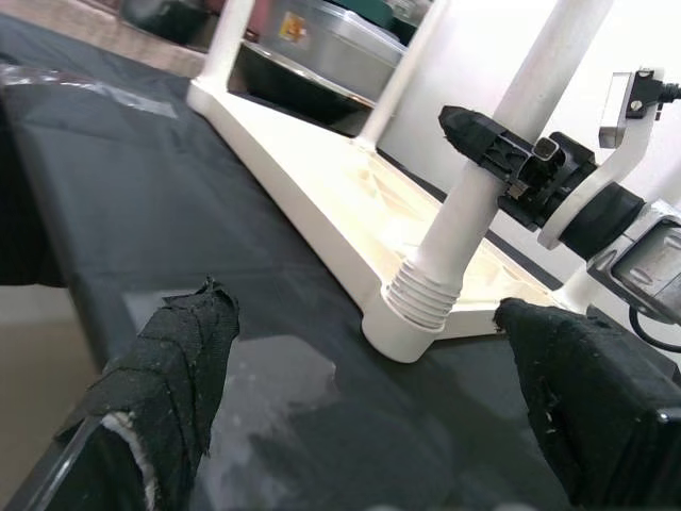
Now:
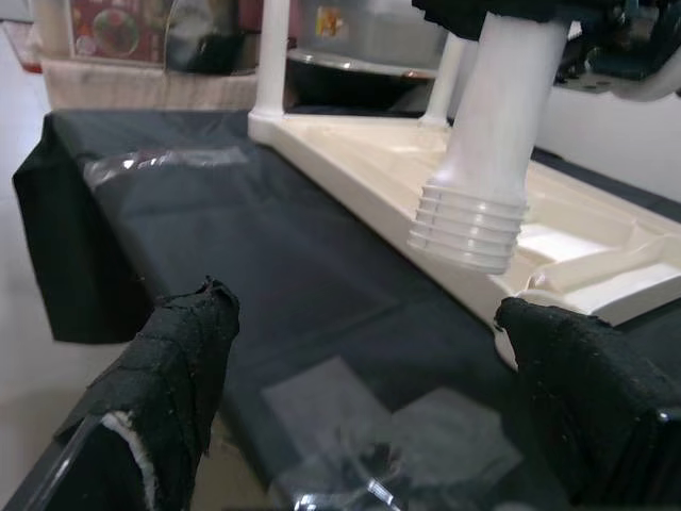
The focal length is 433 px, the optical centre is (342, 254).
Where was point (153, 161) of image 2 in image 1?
[77, 85]
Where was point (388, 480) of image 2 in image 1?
hidden
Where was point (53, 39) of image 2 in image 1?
out of view
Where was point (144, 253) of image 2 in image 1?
[40, 157]
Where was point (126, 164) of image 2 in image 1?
[44, 78]
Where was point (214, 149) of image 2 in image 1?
[146, 98]
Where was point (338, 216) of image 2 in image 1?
[248, 188]
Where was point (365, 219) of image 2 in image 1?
[272, 197]
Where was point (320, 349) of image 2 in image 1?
[192, 279]
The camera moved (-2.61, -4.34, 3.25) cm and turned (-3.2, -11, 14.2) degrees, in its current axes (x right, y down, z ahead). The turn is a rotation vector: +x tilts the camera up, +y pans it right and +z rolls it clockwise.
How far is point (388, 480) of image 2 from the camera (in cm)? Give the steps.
Match in image 1: hidden, so can't triangulate
Depth ~ 20.8 cm
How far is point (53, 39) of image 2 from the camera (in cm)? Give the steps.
Match in image 1: out of view, so can't triangulate
Depth ~ 90.9 cm
